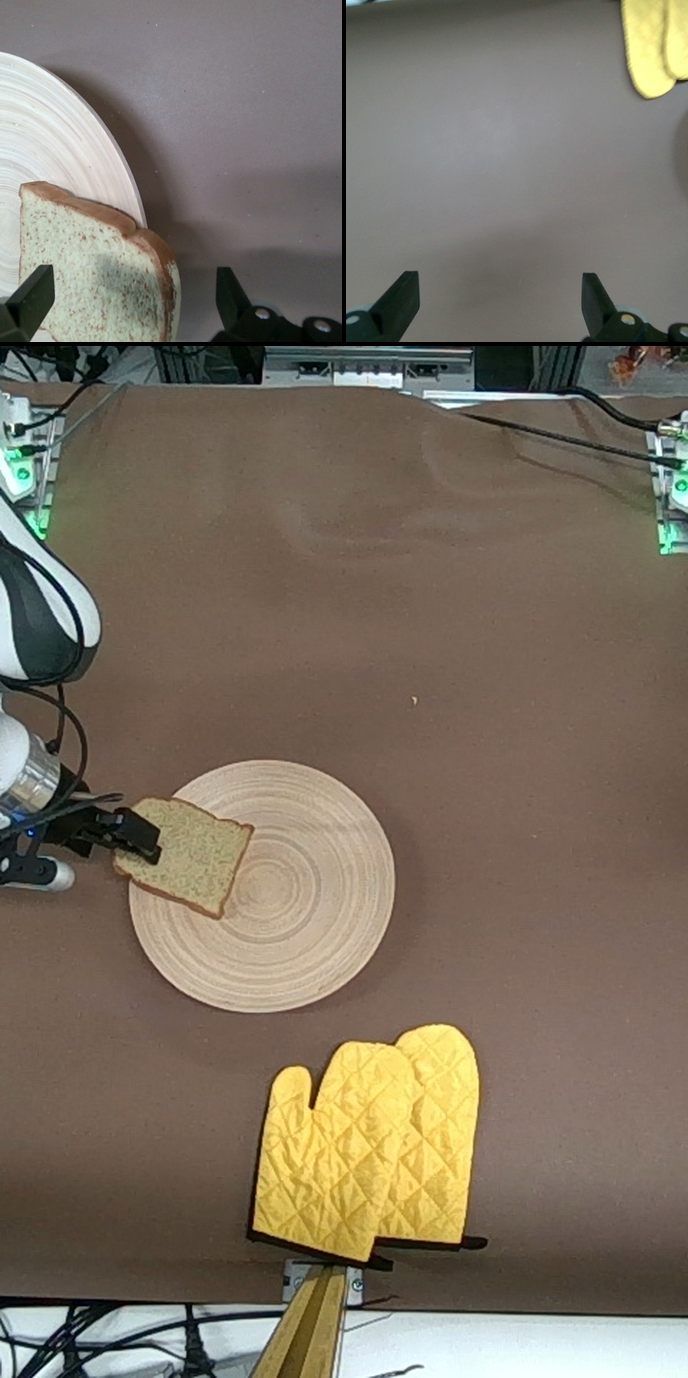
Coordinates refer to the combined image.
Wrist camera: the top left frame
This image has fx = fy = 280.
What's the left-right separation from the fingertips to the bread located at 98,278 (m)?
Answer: left: 0.026 meters
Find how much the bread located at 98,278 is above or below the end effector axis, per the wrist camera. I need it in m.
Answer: down: 0.009 meters
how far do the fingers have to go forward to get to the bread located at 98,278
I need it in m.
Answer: 0.009 meters
